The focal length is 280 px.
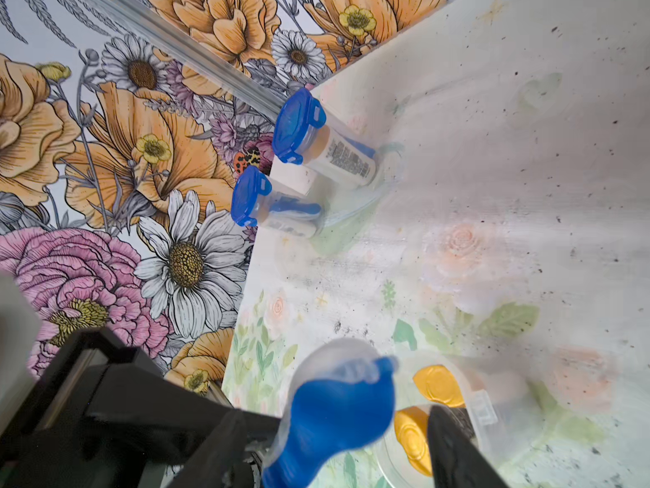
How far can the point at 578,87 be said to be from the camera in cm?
26.4

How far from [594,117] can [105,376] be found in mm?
390

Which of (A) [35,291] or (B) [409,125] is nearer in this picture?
(B) [409,125]

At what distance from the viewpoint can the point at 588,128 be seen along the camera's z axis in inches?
9.89

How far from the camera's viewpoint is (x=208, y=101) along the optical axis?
719 mm

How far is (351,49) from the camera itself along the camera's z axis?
0.578 metres

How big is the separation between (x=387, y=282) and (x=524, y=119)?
227mm

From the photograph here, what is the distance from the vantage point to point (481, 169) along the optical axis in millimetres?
318

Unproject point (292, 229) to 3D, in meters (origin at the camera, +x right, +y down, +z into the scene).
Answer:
(-0.057, -0.022, 0.502)

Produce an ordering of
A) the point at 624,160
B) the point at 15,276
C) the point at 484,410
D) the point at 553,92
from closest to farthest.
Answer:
the point at 484,410, the point at 624,160, the point at 553,92, the point at 15,276

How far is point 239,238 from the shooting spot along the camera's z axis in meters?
0.776

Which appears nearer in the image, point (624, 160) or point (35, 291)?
point (624, 160)

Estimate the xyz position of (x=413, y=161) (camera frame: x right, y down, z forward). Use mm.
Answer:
(124, -105, 394)

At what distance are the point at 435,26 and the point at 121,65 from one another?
0.616 metres

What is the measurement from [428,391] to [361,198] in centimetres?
32.0

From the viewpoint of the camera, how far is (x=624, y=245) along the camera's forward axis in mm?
215

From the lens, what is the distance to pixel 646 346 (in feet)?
0.635

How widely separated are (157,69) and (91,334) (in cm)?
70.1

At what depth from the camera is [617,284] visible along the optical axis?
213 millimetres

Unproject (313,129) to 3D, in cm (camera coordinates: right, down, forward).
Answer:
(-1.4, -13.2, 36.0)

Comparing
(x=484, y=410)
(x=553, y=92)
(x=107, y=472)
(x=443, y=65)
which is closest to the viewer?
(x=107, y=472)

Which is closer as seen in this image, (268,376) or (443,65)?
(443,65)

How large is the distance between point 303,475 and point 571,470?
0.246 m
